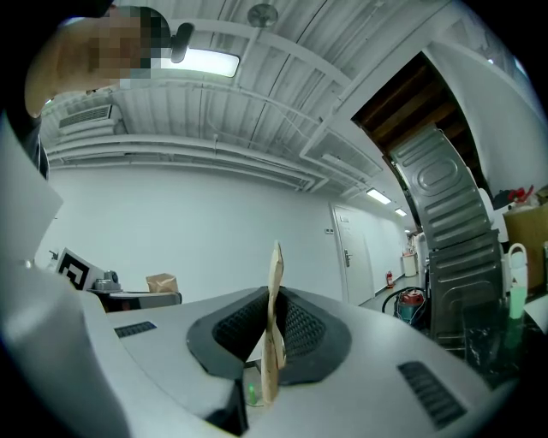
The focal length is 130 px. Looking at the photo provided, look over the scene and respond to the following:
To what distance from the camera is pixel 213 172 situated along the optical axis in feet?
5.79

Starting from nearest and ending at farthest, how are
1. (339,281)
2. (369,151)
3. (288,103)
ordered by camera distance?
(288,103)
(369,151)
(339,281)

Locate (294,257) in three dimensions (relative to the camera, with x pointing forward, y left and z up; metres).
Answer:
(1.790, -0.310, -0.495)

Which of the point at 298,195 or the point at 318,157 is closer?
the point at 318,157

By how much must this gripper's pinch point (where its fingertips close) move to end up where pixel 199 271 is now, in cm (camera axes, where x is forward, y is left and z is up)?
(119.9, 82.4, -49.7)

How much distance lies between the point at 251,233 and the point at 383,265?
3.31 metres

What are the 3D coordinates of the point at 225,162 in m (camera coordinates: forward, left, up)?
(1.697, 0.683, 0.867)

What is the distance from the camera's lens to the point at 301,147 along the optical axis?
1.77 m

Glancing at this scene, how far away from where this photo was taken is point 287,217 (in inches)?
77.40

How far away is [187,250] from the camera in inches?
52.22

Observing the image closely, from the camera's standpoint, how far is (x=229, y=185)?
1.79m

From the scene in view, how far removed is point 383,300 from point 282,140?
3.54 meters

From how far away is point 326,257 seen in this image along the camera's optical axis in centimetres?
200.3

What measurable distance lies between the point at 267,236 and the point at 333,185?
178.0 cm

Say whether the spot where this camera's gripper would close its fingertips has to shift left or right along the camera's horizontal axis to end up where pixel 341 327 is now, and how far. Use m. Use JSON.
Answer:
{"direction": "right", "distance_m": 0.043}

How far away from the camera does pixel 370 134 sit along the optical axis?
1181mm

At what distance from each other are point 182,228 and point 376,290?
12.339ft

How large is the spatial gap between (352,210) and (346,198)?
309 mm

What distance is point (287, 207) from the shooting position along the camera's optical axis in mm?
2027

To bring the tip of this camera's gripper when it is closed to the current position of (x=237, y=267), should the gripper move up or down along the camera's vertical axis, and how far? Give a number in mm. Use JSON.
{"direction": "down", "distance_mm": 477}

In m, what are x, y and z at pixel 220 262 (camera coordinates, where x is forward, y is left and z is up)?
(1.425, 0.619, -0.459)

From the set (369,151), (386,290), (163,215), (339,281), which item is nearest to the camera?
(163,215)

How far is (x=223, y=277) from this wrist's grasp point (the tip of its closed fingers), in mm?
1512

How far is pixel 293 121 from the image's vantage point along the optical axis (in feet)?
4.59

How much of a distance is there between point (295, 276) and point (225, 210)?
1.32 m

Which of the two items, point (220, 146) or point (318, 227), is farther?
point (318, 227)

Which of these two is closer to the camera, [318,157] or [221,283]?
[221,283]
